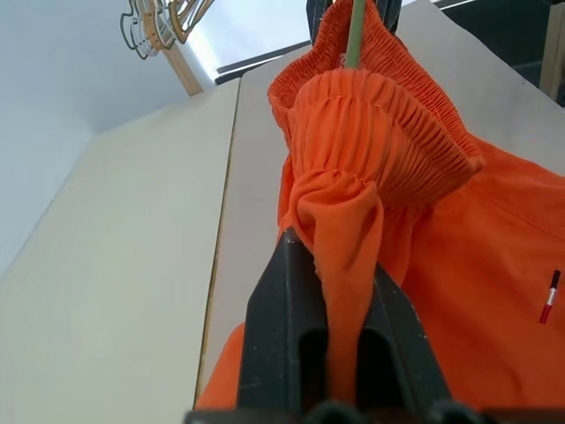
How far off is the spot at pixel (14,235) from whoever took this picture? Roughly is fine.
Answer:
It's about 56 cm away.
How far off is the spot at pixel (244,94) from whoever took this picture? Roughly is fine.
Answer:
It's about 70 cm away.
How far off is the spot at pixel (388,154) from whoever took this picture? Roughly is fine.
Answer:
It's about 8 cm away.
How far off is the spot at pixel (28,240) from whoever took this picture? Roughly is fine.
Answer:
It's about 59 cm away.
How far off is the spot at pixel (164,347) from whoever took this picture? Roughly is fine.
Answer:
It's about 35 cm away.
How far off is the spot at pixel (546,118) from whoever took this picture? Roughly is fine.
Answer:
It's about 37 cm away.
